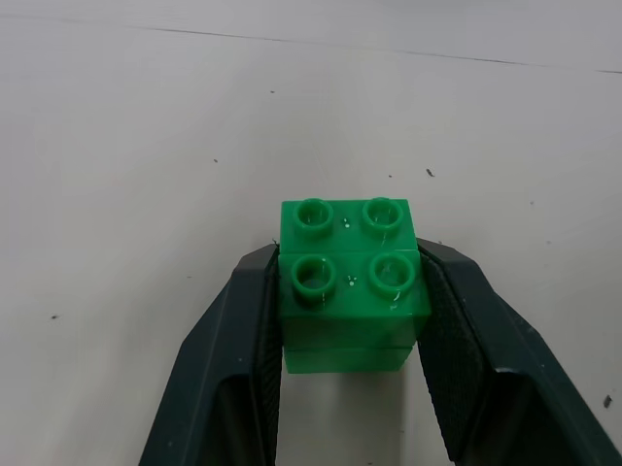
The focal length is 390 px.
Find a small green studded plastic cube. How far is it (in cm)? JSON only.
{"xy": [353, 285], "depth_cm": 8.2}
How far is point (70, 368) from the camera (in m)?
0.10
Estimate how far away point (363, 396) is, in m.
0.10
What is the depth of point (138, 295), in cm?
11.7
